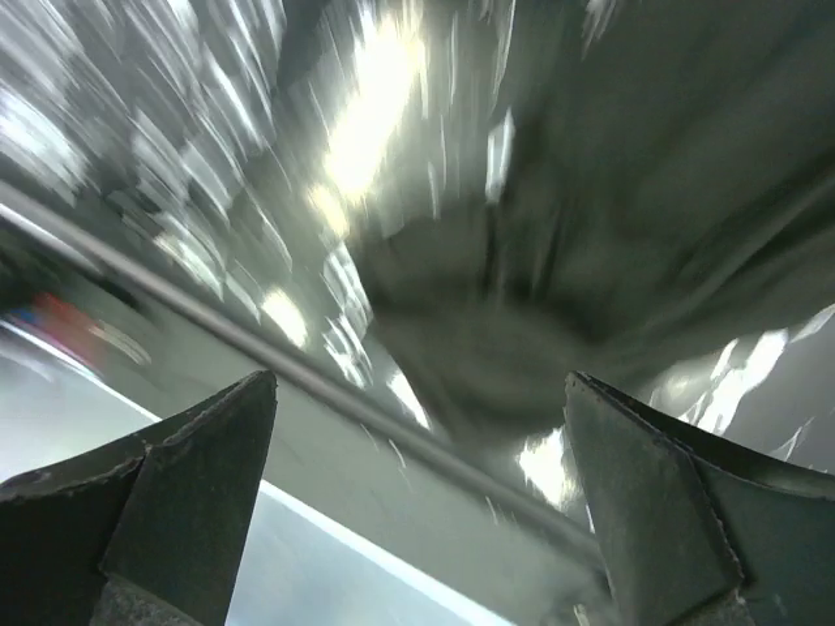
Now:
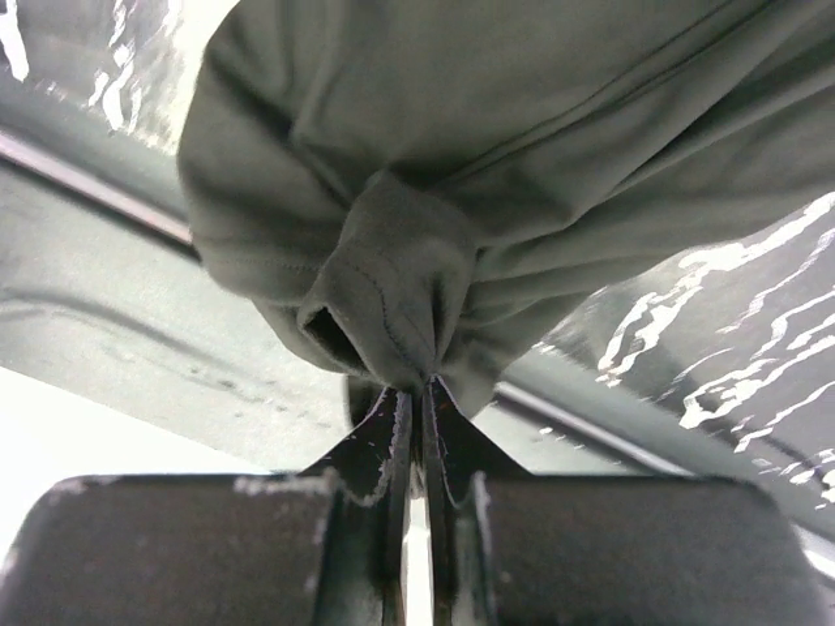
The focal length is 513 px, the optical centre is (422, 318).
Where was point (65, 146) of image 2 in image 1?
[207, 301]
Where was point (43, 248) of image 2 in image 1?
[188, 351]
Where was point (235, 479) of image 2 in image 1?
on the gripper
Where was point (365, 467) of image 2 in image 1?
on the gripper
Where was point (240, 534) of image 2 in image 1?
on the gripper
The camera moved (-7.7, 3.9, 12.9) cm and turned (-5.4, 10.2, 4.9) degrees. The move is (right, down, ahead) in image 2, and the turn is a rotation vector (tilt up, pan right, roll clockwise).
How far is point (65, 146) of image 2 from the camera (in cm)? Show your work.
Match in image 1: (207, 301)
Lens distortion: small
With the camera's turn undone = (207, 301) rotated by (5.4, -10.2, -4.9) degrees = (85, 273)
Shift in y = 273 − 146 = 127 px
Pixels from centre = 273 − 318 = -45 px
Depth = (focal length × move down − pixels from centre × move ahead) / shift = (513 × 3.9 − (-45) × 12.9) / 127 = (2000.7 − (-580.5)) / 127 = 2581.2 / 127 = 20.3 cm
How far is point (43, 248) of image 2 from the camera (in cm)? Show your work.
Match in image 1: (188, 351)
Lens distortion: small
With the camera's turn undone = (188, 351) rotated by (5.4, -10.2, -4.9) degrees = (70, 330)
Shift in y = 330 − 248 = 82 px
Pixels from centre = 330 − 318 = 12 px
Depth = (focal length × move down − pixels from centre × move ahead) / shift = (513 × 3.9 − 12 × 12.9) / 82 = (2000.7 − 154.8) / 82 = 1845.9 / 82 = 22.5 cm
